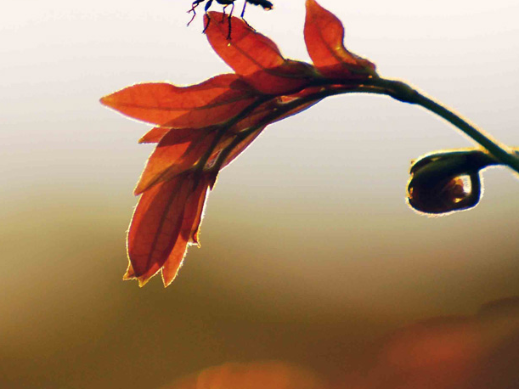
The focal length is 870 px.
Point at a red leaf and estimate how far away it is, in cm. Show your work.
Pixel: (183, 101)
Endpoints: (103, 103), (254, 96)
Apparent span = √((254 − 103)² + (103 − 96)²) = 151 px
True span ≈ 1.1 cm
Distance = focal length × true span ÷ apparent span = 870 × 1.1 ÷ 151 = 6.3 cm
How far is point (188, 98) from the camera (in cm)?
6.5
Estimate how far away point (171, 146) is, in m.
0.066
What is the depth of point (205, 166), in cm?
6.6
